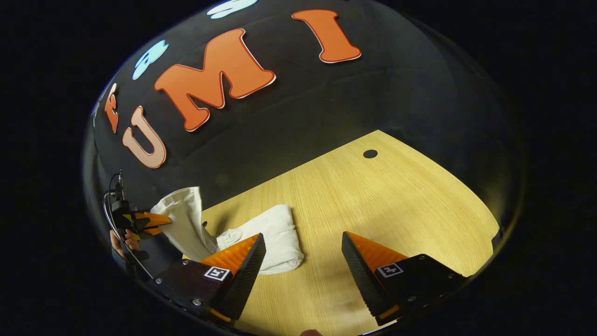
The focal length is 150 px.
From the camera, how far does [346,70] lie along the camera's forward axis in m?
0.391

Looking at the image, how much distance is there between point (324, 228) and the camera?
0.360 meters

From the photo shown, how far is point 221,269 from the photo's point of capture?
0.066 metres

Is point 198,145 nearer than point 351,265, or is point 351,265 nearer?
point 351,265

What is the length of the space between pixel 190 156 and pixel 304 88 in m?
0.527

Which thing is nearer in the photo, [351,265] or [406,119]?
[351,265]

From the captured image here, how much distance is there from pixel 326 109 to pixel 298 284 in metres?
0.606

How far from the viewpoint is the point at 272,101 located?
17.24 inches

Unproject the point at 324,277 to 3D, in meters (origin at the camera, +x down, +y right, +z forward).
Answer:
(0.262, 0.056, 0.247)

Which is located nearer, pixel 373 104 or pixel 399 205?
pixel 399 205

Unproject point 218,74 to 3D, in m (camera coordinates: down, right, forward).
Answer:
(-0.346, -0.255, 0.318)

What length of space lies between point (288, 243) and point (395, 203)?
289 mm

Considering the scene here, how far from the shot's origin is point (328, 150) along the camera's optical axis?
0.625 meters

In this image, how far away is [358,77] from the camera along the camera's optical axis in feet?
1.356

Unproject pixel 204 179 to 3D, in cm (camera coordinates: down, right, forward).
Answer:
(4.3, -44.3, 59.4)

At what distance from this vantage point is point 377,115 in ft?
1.755

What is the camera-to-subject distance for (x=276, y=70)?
14.25 inches

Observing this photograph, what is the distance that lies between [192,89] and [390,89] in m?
0.749

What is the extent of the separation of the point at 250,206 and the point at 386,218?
50.2 cm

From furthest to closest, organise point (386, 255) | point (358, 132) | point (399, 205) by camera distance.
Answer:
1. point (358, 132)
2. point (399, 205)
3. point (386, 255)

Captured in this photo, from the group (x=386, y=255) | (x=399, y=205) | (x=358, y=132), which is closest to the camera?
(x=386, y=255)

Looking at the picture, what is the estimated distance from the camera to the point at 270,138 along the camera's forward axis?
53.5cm

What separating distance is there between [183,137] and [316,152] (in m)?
0.554
